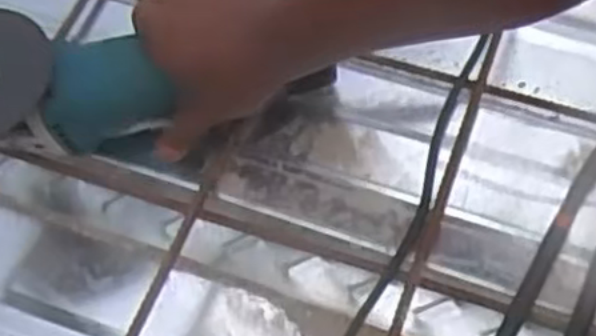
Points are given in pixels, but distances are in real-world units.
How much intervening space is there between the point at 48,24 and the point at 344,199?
0.875 feet

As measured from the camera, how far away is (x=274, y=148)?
2.026 ft

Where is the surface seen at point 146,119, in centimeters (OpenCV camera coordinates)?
(-9.8, -3.2, 59.0)

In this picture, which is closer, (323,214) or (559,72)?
(323,214)

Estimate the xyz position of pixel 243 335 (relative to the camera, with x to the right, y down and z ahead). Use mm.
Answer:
(-36, 111, 606)

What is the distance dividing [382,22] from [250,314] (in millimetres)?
259

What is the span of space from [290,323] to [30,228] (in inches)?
8.30

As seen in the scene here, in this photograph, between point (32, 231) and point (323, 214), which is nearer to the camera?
point (323, 214)

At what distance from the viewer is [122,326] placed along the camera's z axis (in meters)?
0.615

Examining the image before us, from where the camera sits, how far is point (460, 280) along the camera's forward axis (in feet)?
1.836

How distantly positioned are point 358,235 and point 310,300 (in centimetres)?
6.1

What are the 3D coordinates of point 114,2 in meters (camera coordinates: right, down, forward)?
(-0.136, -0.124, 0.679)

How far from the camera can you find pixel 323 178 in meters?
0.604

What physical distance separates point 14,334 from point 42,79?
175 millimetres

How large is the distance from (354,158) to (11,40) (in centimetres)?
23.0

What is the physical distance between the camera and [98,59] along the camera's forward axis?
1.918 ft

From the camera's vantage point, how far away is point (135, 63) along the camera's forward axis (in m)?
0.581

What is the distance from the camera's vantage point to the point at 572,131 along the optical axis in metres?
0.598

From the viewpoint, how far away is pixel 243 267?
2.044 ft

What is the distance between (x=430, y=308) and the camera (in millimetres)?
580

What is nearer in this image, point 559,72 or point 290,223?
point 290,223
